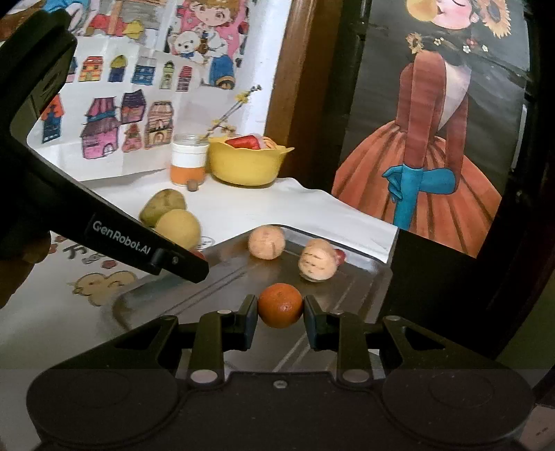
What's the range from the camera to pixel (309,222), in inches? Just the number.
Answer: 18.8
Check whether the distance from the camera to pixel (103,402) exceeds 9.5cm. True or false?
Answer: false
